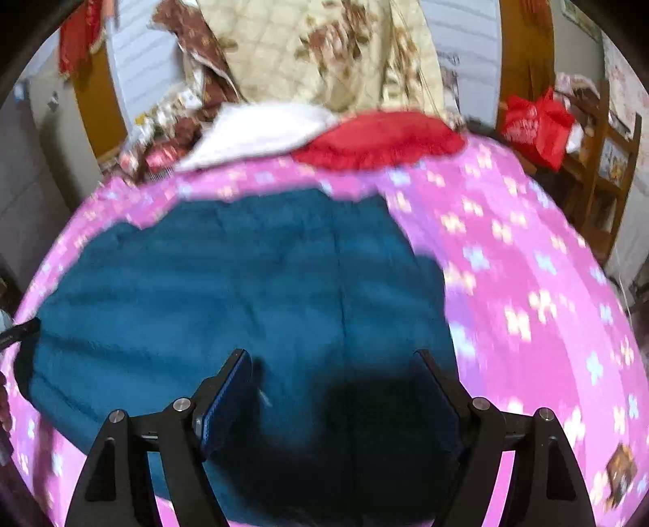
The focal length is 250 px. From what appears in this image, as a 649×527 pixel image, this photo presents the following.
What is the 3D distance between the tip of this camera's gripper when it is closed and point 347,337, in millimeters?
14

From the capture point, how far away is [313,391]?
0.119m

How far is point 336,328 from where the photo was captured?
137 mm

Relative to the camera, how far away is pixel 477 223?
31.7 cm

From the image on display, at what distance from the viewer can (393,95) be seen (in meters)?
0.619

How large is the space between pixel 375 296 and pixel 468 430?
9.5 cm

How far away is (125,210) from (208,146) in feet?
0.954

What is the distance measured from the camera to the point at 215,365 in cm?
12.5

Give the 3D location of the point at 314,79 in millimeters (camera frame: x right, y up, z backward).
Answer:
(-41, 697, -620)

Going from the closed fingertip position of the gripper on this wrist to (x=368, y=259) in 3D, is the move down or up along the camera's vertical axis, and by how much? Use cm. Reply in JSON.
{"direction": "up", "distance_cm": 5.6}

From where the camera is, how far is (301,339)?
13.7cm

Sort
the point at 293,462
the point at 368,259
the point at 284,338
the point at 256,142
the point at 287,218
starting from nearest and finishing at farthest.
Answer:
the point at 293,462 → the point at 284,338 → the point at 368,259 → the point at 287,218 → the point at 256,142

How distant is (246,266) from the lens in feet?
0.550

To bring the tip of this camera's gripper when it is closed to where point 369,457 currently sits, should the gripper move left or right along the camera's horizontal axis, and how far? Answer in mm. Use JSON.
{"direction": "right", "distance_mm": 18}

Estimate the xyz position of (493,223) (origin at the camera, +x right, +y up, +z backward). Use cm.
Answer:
(25.7, 9.9, -31.5)

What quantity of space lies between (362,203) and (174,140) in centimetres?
82.8

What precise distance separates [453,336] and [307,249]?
0.155 metres

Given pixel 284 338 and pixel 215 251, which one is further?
pixel 215 251

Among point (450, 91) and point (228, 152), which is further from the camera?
point (450, 91)

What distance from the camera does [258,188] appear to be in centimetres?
43.4

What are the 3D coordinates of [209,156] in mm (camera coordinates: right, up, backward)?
(-297, 333, -521)

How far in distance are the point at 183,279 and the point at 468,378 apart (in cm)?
24.3

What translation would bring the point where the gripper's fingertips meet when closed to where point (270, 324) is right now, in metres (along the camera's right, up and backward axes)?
(-0.034, 0.015, -0.012)

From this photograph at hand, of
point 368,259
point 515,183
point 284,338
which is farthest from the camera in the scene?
point 515,183

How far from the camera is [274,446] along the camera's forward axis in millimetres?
102

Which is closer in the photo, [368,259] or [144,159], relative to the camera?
[368,259]

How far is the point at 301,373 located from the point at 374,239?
12.1 cm
